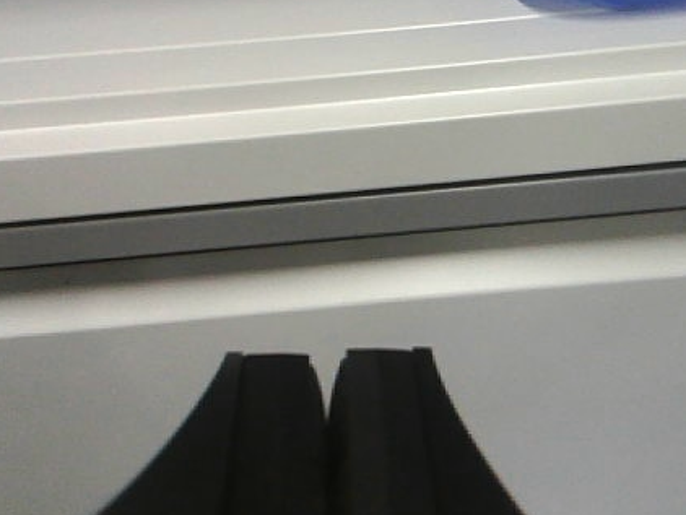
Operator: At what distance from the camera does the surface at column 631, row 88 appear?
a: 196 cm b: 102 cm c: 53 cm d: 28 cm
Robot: d
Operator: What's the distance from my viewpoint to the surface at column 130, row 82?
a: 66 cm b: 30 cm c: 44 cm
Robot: b
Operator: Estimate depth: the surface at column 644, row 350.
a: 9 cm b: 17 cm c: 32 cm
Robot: c
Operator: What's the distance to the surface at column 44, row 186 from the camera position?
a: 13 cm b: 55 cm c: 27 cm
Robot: c
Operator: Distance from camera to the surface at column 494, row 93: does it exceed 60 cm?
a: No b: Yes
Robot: a
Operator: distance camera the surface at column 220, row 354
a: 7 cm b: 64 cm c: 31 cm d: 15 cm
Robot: c
